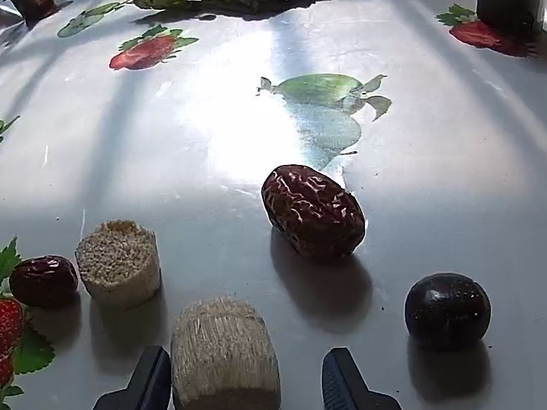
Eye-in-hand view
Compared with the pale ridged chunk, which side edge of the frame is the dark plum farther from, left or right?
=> Left
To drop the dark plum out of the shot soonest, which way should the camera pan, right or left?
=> Left
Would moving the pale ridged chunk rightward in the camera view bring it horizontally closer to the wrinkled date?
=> Yes
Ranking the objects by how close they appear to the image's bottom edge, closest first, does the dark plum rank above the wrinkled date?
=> Yes
